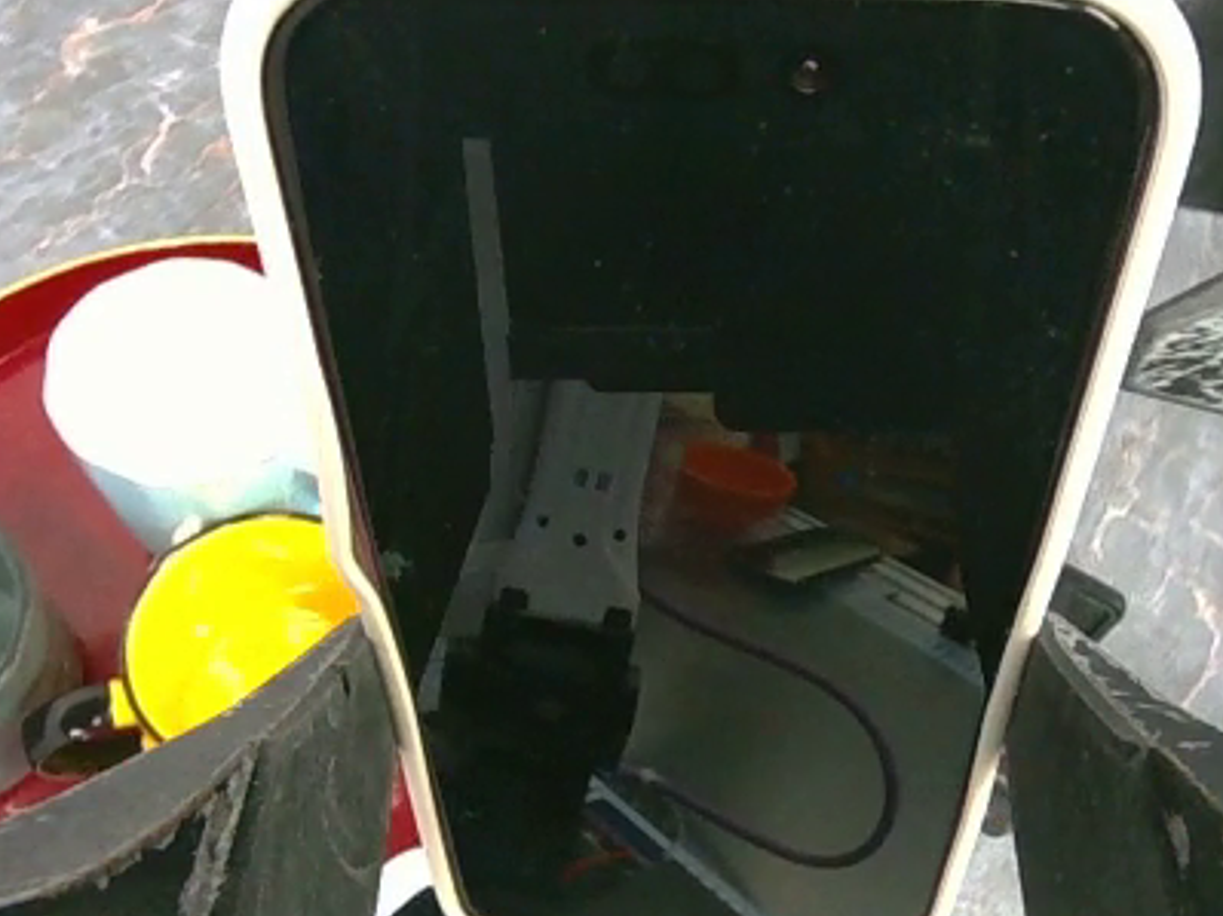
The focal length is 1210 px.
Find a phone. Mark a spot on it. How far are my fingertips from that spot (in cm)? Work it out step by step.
Where the fingertips would meet: pixel (715, 645), depth ≈ 14.9 cm
Phone: pixel (605, 166), depth ≈ 9.7 cm
Ahead = object depth − fingertip depth = 9.7 − 14.9 = -5.2 cm
Right of the fingertips ≈ -0.8 cm
Down from the fingertips ≈ -4.5 cm
Distance = √(ahead² + right² + down²) = √((-5.2)² + (-0.8)² + (-4.5)²) = 6.9 cm
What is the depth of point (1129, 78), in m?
0.092
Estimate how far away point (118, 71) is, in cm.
55.4
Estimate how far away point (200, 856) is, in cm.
8.5
